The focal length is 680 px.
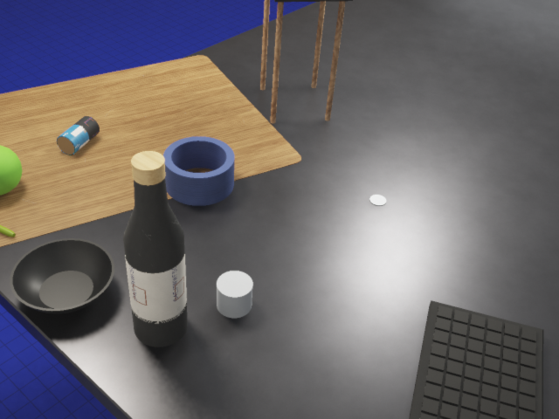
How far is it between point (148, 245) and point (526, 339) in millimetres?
433

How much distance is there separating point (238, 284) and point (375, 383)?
0.613ft

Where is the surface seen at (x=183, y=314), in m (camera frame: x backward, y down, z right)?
(-0.736, 0.114, -0.104)

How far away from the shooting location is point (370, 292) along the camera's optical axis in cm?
82.3

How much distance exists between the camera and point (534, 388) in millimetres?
710

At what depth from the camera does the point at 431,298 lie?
0.823 m

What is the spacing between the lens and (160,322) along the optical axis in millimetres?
716

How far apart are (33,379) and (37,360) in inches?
2.06

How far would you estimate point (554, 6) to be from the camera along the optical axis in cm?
153.9

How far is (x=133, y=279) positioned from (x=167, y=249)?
0.191 ft

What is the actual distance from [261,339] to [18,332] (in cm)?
112.5

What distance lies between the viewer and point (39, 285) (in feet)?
2.602

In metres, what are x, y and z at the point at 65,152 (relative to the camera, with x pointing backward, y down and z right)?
(-0.994, -0.084, -0.314)

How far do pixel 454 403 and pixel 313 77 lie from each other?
661 mm

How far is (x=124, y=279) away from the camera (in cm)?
81.5

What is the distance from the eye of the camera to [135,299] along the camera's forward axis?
703mm

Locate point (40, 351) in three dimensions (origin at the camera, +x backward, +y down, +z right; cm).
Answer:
(-163.9, 34.4, -57.9)

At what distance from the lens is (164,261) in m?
0.661
